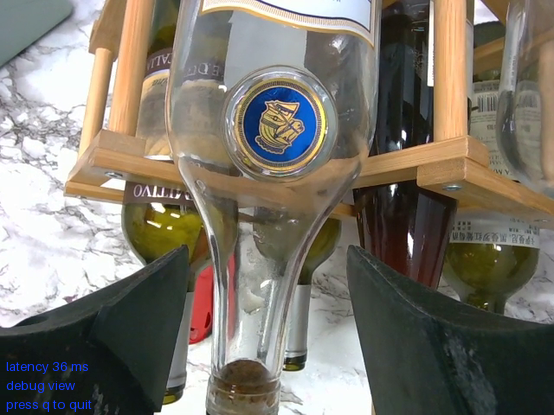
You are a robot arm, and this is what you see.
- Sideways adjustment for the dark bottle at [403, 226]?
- right 3.2in
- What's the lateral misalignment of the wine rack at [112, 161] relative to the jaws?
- left 2.7in
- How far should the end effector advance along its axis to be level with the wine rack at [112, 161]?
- roughly 1.2in
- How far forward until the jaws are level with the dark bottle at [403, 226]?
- roughly 1.6in
